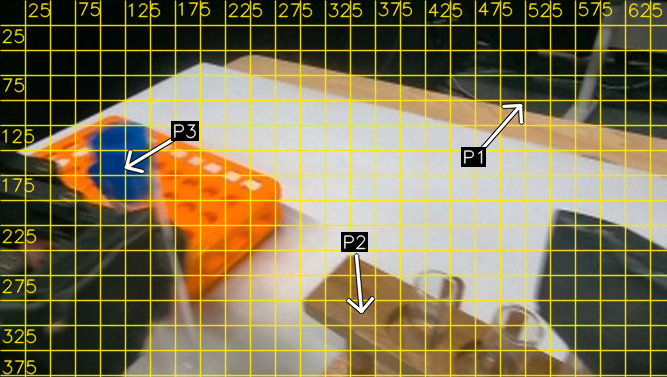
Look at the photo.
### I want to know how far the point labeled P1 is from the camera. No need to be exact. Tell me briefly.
Somewhere near 172 cm.

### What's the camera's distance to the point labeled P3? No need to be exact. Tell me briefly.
Close to 11 cm.

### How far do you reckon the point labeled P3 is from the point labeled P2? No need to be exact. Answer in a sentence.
I'd say 11 cm.

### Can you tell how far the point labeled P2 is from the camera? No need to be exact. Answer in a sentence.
That's 18 cm.

